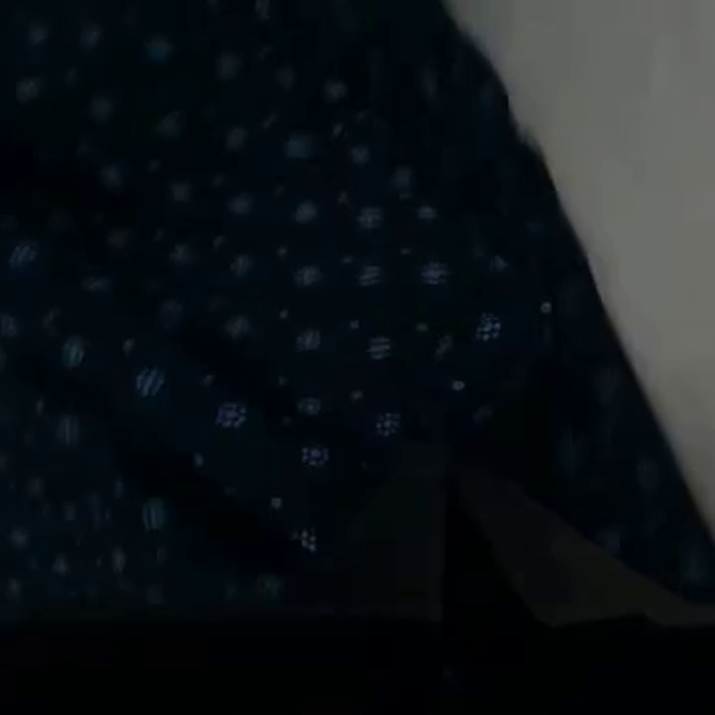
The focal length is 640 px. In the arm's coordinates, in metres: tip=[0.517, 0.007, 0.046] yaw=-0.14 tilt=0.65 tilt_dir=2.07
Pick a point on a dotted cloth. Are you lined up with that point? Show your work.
Dotted cloth: at (177, 219)
Where the gripper would land, going straight down: (492, 466)
Offset right in the picture ~ -0.077 m
Offset up in the picture ~ 0.063 m
Picture right, in the arm's axes = (cos(yaw), sin(yaw)) = (cos(-0.14), sin(-0.14)) = (0.990, -0.140)
Picture up, in the arm's axes = (-sin(yaw), cos(yaw)) = (0.140, 0.990)
Move = offset right * picture right + offset up * picture up = -0.077 * (0.990, -0.140) + 0.063 * (0.140, 0.990) = (-0.067, 0.073) m
Goal = tip + move = (0.517, 0.007) + (-0.067, 0.073) = (0.450, 0.080) m
Length of the move = sqrt((-0.067)**2 + 0.073**2) = 0.099 m
Lined up (within 0.02 m)? 0.099 >= 0.02, so no
